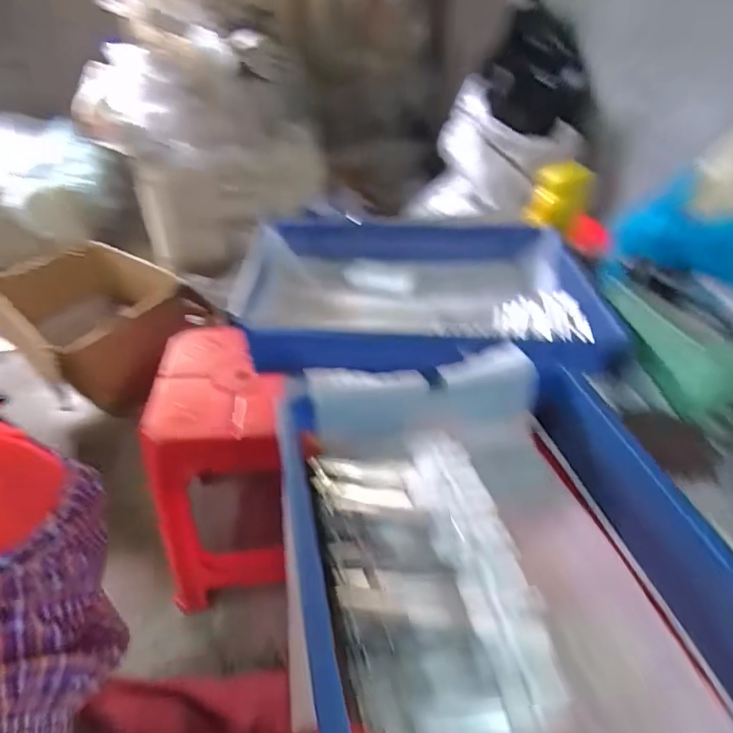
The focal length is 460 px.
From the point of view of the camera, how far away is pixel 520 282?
718mm

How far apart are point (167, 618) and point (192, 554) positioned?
224 millimetres

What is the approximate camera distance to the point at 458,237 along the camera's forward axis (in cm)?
69.8

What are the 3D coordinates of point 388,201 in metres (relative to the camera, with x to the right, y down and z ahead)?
(0.068, -0.510, 1.415)

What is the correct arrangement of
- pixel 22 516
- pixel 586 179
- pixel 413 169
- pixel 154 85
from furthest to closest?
1. pixel 413 169
2. pixel 154 85
3. pixel 586 179
4. pixel 22 516

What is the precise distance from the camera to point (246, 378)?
2.446 ft

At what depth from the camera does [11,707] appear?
0.257 metres

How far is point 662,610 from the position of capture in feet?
1.098

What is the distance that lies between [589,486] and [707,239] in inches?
12.41

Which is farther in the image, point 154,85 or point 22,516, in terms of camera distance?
point 154,85

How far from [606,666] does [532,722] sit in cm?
7.0

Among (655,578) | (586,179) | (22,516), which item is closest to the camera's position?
(22,516)

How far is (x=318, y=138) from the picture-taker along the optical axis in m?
1.328

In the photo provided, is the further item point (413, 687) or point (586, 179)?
point (586, 179)

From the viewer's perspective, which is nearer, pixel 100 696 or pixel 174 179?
pixel 100 696

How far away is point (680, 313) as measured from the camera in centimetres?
48.0

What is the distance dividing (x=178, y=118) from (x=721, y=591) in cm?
119.9

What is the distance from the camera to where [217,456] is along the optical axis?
661 millimetres

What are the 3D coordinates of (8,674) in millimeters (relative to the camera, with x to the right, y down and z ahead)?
(-202, 173, 257)

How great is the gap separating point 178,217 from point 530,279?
2.818 ft

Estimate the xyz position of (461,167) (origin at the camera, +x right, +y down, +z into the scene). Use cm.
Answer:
(22.5, -47.1, 108.2)

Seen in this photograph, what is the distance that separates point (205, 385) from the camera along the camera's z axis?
2.408ft

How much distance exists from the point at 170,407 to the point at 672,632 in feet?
2.121
